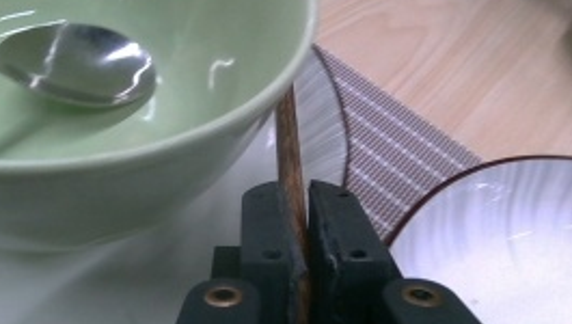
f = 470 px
Relative to the camera, pixel (504, 150) sits at a depth of 21.7 centimeters.
Along the camera's viewing axis, pixel (491, 232) is 14.9 centimeters out.
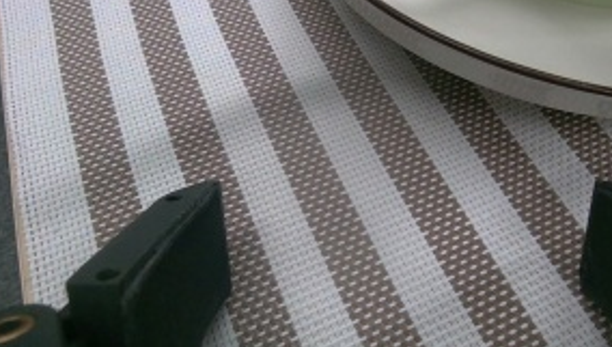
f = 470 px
Relative to the camera, the striped placemat near (335, 244) sits at a depth of 10.6 centimeters.
Along the camera's viewing axis, pixel (268, 70) is 13.4 centimeters out.
